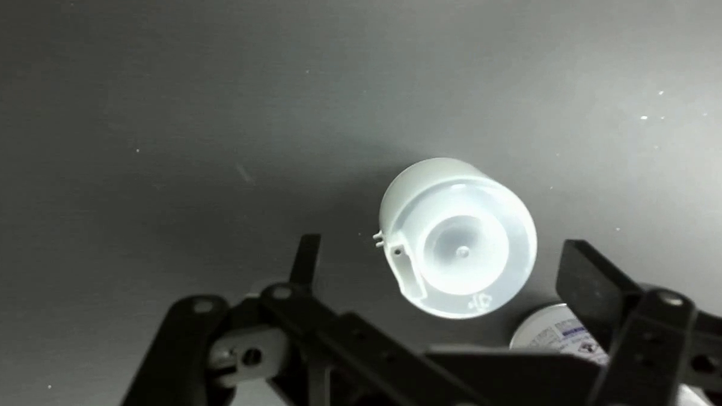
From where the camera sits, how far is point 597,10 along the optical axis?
201mm

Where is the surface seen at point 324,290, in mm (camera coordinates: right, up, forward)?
(-19, -47, 235)

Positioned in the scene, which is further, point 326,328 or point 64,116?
point 64,116

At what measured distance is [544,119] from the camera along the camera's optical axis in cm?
21.3

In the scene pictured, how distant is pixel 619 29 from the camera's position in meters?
0.203

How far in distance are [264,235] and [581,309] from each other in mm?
149

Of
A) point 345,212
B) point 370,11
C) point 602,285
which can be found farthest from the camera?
point 345,212

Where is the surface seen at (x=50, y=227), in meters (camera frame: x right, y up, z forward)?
(-0.160, -0.013, 0.227)

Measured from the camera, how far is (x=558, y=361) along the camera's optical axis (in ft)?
0.306

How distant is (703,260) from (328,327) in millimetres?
229

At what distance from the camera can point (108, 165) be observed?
219 millimetres

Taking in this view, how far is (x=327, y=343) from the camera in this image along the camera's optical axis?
3.46 inches

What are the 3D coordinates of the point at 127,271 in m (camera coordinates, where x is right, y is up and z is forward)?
(-0.123, -0.036, 0.233)

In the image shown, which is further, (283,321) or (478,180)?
(478,180)

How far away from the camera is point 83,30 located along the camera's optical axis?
204mm

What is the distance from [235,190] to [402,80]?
0.323ft

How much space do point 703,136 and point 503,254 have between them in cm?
12.9

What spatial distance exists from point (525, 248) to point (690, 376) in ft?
0.222

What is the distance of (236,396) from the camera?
0.818 ft

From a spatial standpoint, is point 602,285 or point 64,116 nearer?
point 602,285

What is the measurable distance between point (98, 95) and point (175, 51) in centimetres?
4.4

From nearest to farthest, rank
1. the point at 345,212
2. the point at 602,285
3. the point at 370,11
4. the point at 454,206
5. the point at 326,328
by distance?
the point at 326,328 → the point at 602,285 → the point at 454,206 → the point at 370,11 → the point at 345,212

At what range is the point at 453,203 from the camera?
0.168 m
